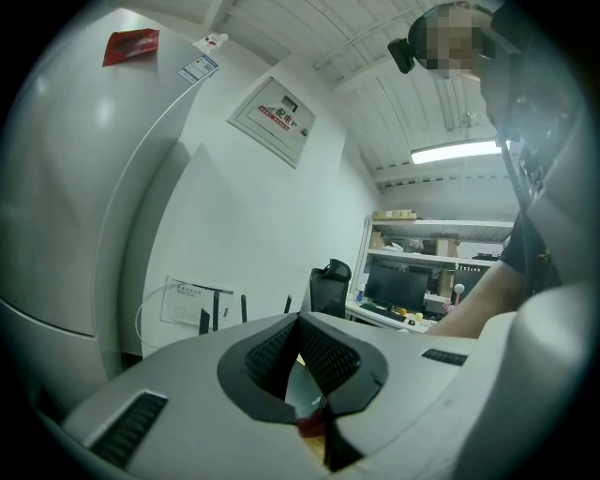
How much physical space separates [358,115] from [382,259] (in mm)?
2082

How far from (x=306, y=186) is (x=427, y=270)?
2.13 m

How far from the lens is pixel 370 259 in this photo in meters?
1.98

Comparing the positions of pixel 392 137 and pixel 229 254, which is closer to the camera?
pixel 229 254

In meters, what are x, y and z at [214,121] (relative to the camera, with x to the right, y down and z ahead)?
(-0.416, -0.582, 0.505)

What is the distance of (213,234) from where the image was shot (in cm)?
57.4

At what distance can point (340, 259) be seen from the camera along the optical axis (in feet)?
5.28

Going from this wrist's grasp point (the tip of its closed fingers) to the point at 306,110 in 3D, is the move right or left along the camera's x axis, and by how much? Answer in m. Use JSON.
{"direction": "right", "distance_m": 0.043}

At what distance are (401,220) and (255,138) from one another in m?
1.87

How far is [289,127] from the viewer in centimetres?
77.5

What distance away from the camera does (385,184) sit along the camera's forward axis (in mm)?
2465

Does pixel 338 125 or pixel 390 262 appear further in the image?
pixel 390 262

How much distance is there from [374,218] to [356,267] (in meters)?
0.74

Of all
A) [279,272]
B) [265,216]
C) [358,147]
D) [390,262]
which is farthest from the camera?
[390,262]

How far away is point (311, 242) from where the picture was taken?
38.07 inches

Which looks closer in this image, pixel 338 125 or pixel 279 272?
pixel 279 272

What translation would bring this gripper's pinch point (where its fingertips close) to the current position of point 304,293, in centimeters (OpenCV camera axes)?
(2.6, 32.5, 84.5)

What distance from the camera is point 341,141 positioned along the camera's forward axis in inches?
45.58

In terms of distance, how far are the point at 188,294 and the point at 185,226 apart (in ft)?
0.97

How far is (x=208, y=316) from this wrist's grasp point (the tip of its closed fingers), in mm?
149

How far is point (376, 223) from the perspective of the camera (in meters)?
1.86

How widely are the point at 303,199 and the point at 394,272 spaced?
1208 millimetres

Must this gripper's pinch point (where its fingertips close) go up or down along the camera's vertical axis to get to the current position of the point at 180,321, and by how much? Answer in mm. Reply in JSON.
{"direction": "down", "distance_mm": 310}

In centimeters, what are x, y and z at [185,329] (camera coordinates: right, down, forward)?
(-52.7, 41.4, 48.0)

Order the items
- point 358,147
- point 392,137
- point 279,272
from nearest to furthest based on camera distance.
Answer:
point 279,272 → point 392,137 → point 358,147

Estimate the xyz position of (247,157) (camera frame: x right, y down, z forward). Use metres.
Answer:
(-0.268, -0.427, 0.639)

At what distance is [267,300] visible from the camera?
77.2 cm
